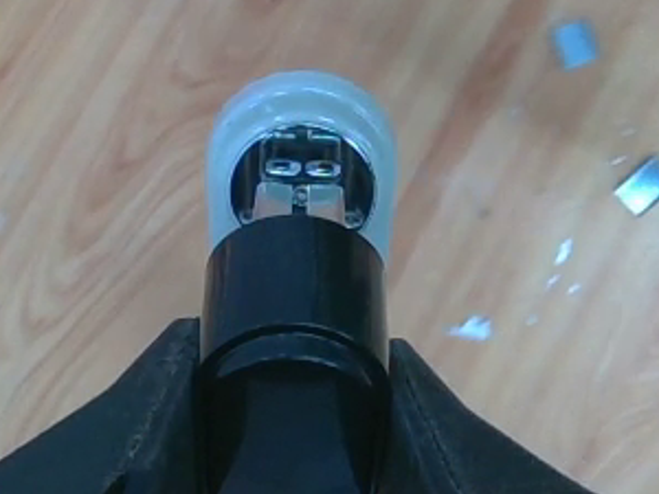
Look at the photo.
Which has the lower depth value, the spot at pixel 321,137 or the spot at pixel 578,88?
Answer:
The spot at pixel 321,137 is closer.
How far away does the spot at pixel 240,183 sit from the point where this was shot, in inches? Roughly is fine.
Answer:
6in from the camera.
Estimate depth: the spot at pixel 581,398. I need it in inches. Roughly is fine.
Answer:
The camera is 12in from the spot at pixel 581,398.
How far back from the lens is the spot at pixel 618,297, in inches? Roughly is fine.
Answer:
About 12in.
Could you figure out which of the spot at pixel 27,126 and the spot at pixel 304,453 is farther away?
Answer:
The spot at pixel 27,126 is further.
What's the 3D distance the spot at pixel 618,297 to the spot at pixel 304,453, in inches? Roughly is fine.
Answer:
About 9in apart.
